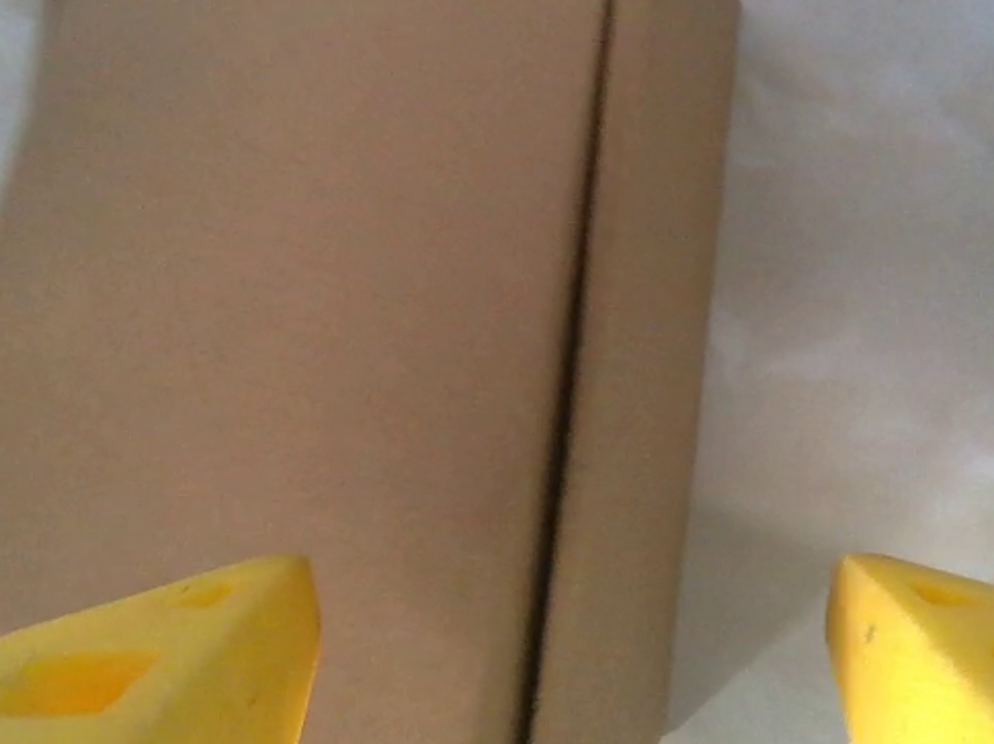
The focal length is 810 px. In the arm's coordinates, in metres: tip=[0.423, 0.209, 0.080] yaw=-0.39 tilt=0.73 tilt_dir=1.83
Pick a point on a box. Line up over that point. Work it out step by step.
Box: at (322, 304)
Spot straight below the gripper: (747, 510)
Offset right in the image ≈ -0.052 m
Offset up in the image ≈ 0.037 m
Image right, in the arm's axes = (cos(yaw), sin(yaw)) = (cos(-0.39), sin(-0.39)) = (0.925, -0.380)
Image up, in the arm's axes = (-sin(yaw), cos(yaw)) = (0.380, 0.925)
Move = offset right × image right + offset up × image up = -0.052 × (0.925, -0.380) + 0.037 × (0.380, 0.925) = (-0.034, 0.054) m
Target = tip + move = (0.423, 0.209) + (-0.034, 0.054) = (0.389, 0.263) m
Distance to move = √((-0.034)² + 0.054²) = 0.064 m
Lined up before moving (within 0.02 m)? 0.064 ≥ 0.02, so no
